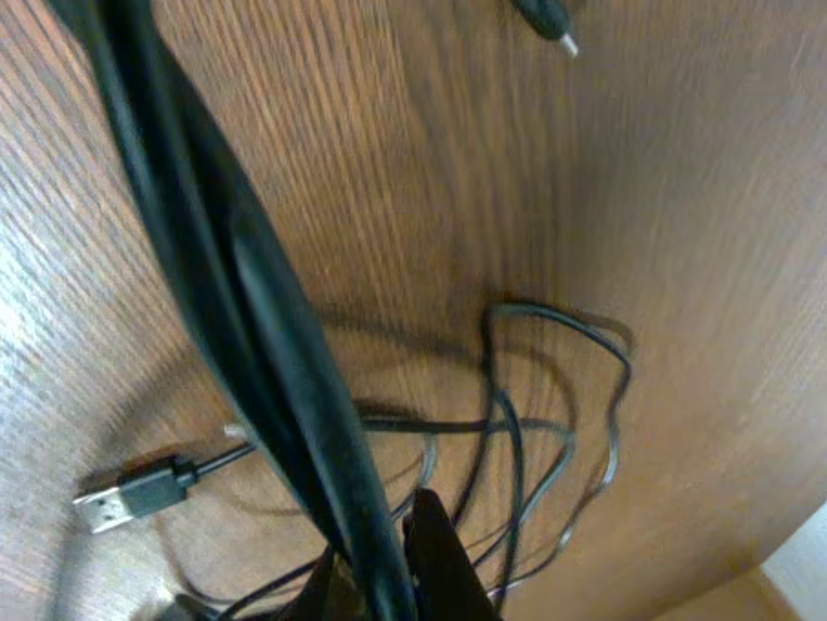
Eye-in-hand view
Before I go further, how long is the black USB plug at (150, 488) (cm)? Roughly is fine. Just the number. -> 4
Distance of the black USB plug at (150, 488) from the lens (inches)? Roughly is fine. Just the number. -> 7
